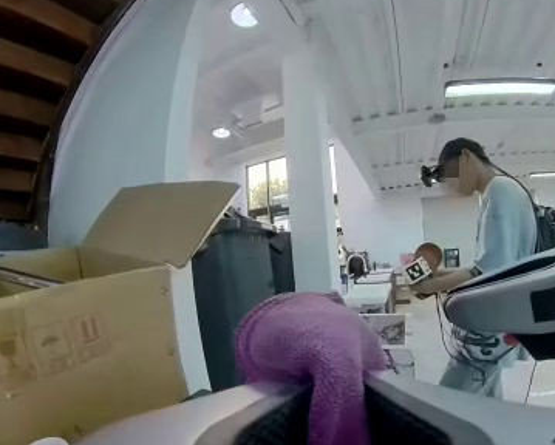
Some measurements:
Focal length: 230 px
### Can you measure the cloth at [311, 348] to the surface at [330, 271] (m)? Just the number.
1.3

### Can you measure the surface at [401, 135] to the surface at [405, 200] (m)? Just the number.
1.3

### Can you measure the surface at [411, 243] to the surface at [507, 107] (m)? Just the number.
2.6

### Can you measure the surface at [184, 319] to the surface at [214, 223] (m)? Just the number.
0.4

